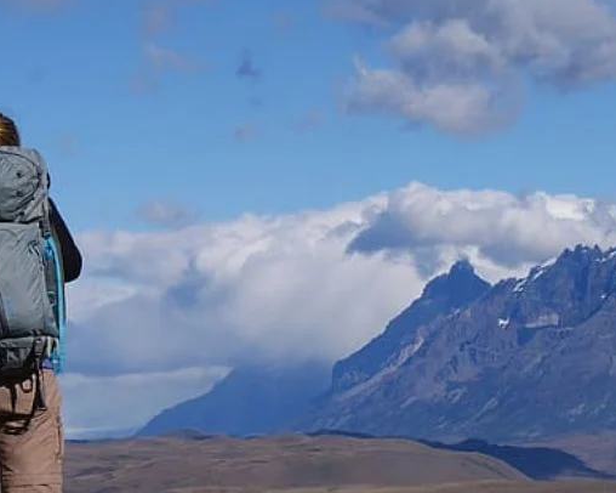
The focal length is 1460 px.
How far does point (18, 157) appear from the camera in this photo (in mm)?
7715

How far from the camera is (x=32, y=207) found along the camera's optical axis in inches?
303

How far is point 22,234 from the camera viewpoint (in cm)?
763

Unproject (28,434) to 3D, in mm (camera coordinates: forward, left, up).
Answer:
(8076, 1557, -1043)

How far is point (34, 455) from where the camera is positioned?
810cm

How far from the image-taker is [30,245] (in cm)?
766

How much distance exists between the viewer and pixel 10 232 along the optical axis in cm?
759

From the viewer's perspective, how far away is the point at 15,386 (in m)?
7.86

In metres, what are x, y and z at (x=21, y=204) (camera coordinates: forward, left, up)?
(7.63, 1.50, 0.22)

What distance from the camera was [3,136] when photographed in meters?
8.02

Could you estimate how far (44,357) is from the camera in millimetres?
7771

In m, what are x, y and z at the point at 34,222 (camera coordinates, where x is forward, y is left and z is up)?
(7.75, 1.46, 0.13)
